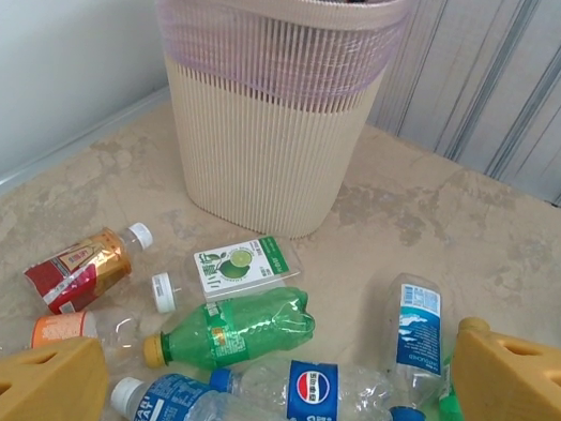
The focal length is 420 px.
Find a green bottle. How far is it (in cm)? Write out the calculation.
Pixel: (234, 331)
Edge pixels: (143, 351), (308, 314)
Apparent size = sqrt((308 - 143)**2 + (351 - 314)**2) = 169 px
Physical size ~ 15.7 cm
Distance from the camera = focal length * physical size / apparent size = 420 * 15.7 / 169 = 39.0 cm
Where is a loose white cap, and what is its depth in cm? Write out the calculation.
Pixel: (164, 287)
Edge pixels: (159, 275), (168, 312)
Apparent size = sqrt((168 - 159)**2 + (312 - 275)**2) = 38 px
Physical size ~ 3.9 cm
Distance from the camera = focal length * physical size / apparent size = 420 * 3.9 / 38 = 43.1 cm
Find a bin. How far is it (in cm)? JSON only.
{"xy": [276, 126], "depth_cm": 40.5}
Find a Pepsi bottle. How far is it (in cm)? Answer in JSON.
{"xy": [330, 395], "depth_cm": 34.1}
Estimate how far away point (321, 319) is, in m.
0.457
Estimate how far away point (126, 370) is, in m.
0.396
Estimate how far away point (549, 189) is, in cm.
68.5
